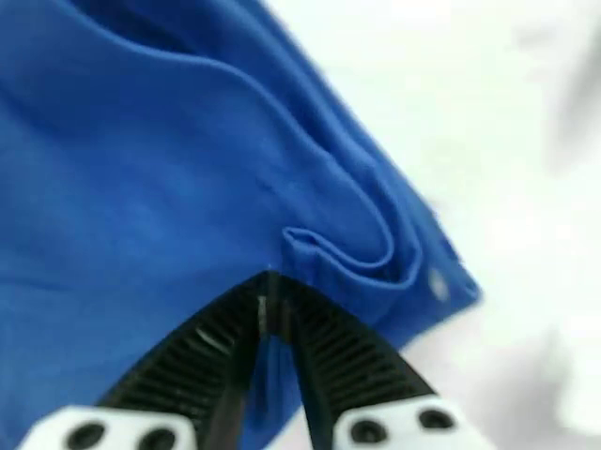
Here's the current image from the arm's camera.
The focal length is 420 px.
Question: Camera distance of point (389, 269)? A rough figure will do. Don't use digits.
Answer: Thirteen centimetres.

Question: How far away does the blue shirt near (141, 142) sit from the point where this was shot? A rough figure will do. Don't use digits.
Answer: Twelve centimetres.

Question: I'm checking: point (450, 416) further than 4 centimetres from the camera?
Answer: Yes.

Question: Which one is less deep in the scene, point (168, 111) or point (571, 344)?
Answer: Point (168, 111).

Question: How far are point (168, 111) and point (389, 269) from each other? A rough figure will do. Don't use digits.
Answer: Eight centimetres.

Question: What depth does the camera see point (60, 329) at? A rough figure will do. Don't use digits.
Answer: Thirteen centimetres.

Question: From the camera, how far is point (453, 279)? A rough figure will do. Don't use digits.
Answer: Thirteen centimetres.

